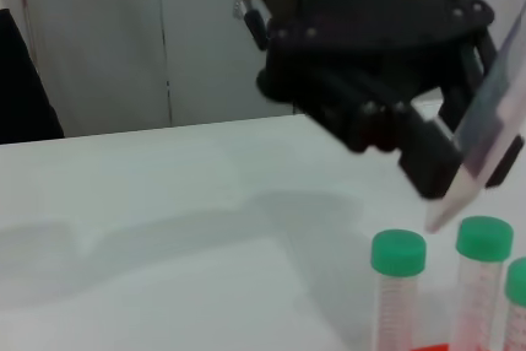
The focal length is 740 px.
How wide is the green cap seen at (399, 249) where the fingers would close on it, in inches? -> approx. 0.8 inches
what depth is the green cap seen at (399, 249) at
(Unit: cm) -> approx. 29.5 centimetres
